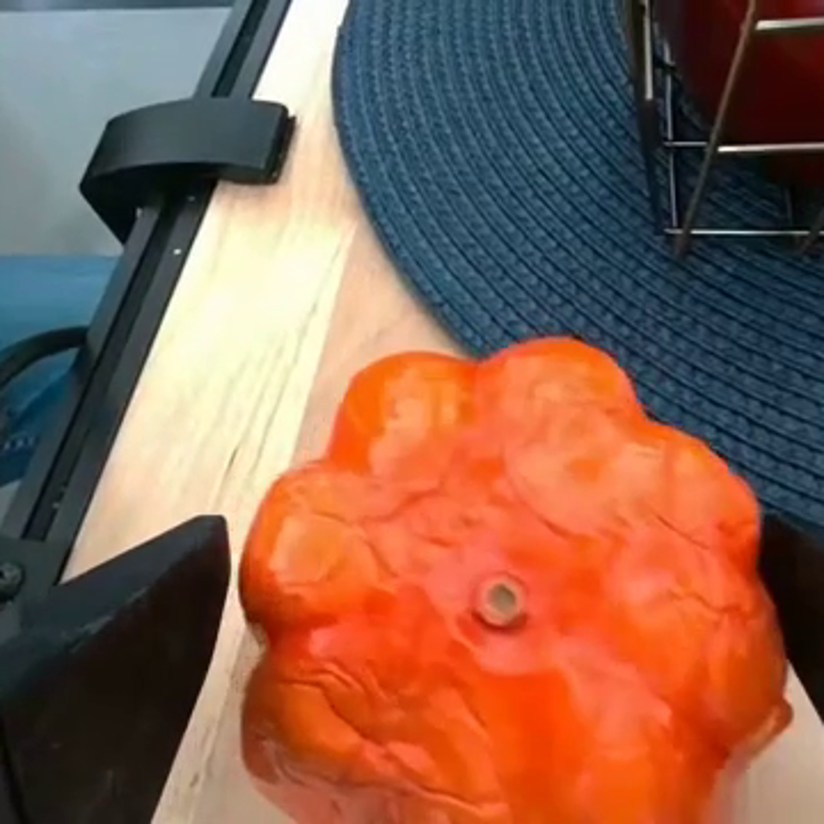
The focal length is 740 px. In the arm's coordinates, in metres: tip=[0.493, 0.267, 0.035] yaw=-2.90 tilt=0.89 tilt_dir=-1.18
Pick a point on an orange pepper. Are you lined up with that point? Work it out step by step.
Orange pepper: pixel (511, 607)
Going straight down, the gripper lands at: (490, 541)
Offset right in the picture ≈ 0.003 m
Offset up in the picture ≈ -0.015 m
Picture right, in the arm's axes = (cos(yaw), sin(yaw)) = (cos(-2.90), sin(-2.90)) = (-0.971, -0.239)
Picture up, in the arm's axes = (-sin(yaw), cos(yaw)) = (0.239, -0.971)
Move = offset right × picture right + offset up × picture up = 0.003 × (-0.971, -0.239) + (-0.015) × (0.239, -0.971) = (-0.006, 0.014) m
Goal = tip + move = (0.493, 0.267) + (-0.006, 0.014) = (0.487, 0.281) m
Length of the move = √((-0.006)² + 0.014²) = 0.015 m
Lined up (within 0.02 m)? 0.015 < 0.02, so yes
